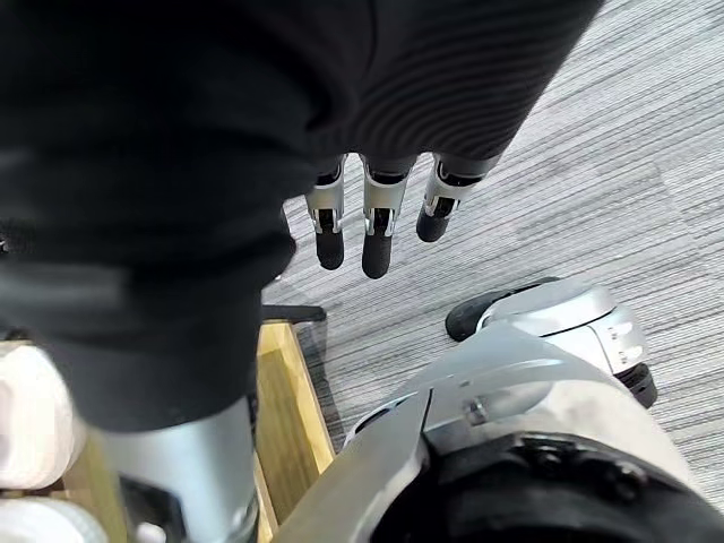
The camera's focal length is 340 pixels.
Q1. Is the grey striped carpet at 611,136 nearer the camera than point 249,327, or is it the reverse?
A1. Going with point 249,327.

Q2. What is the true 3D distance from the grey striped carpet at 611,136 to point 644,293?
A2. They're about 22.0 cm apart.

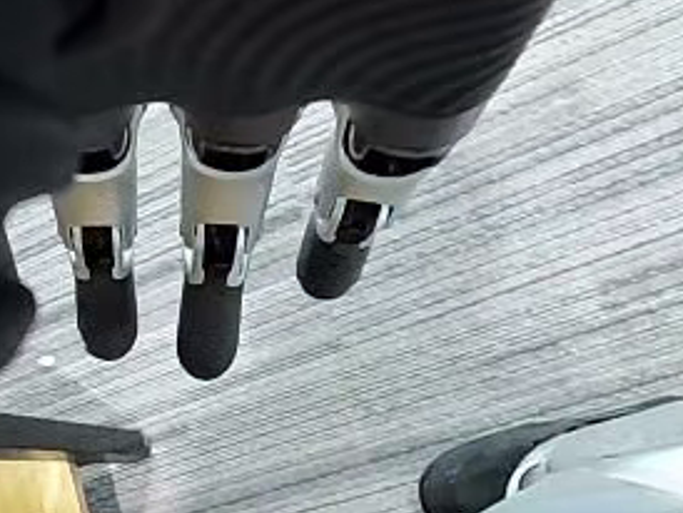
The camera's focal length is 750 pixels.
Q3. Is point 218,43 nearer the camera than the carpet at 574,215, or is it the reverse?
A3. Going with point 218,43.

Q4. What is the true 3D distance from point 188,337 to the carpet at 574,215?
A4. They're about 40.5 cm apart.

